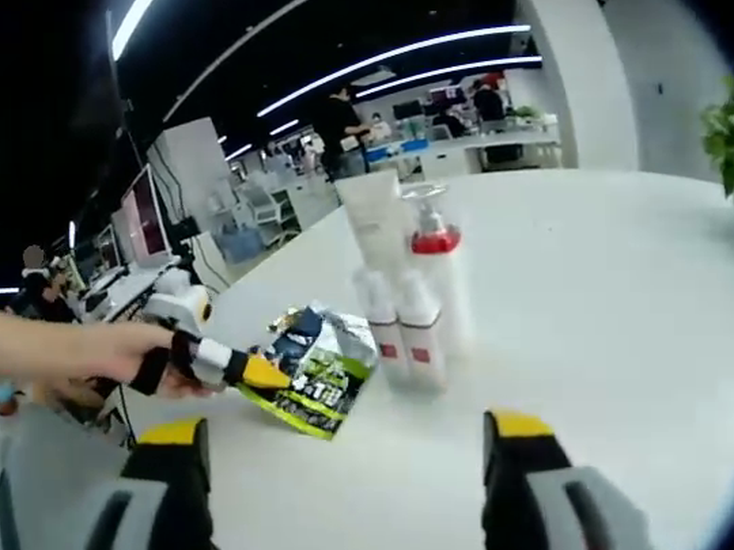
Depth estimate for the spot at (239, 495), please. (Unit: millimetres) About 177 mm.
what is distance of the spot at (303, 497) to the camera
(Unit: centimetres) I'd estimate 17.1 cm.
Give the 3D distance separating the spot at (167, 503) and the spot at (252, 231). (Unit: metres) I get 3.718 m.
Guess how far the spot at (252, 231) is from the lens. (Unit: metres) Maybe 3.423 m.
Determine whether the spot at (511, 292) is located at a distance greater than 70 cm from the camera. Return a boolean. False
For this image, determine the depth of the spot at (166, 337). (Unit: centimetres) It's about 22.5 cm away.
